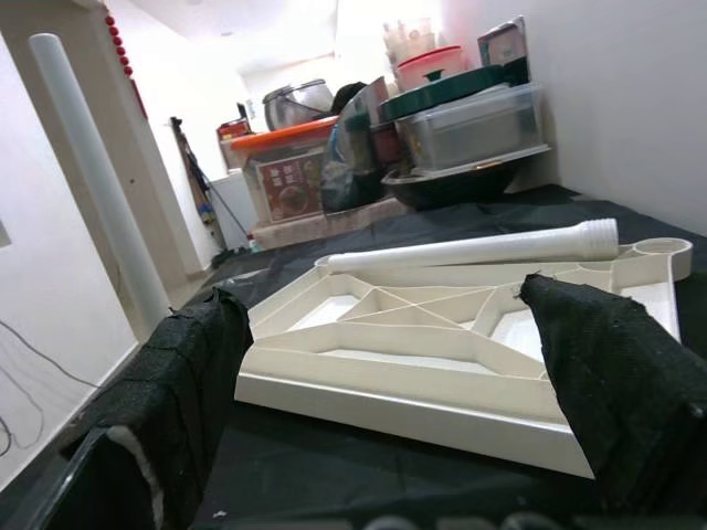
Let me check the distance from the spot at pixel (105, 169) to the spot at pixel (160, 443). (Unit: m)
0.487 metres
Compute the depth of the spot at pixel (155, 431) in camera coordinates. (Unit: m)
0.064 metres
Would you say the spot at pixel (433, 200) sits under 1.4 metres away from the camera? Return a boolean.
True
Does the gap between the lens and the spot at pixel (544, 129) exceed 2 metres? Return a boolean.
False
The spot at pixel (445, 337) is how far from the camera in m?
0.450 metres
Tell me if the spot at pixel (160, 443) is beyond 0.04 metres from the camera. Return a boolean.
True
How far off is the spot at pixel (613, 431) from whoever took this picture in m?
0.074 metres
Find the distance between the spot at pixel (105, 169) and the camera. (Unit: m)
0.472 metres
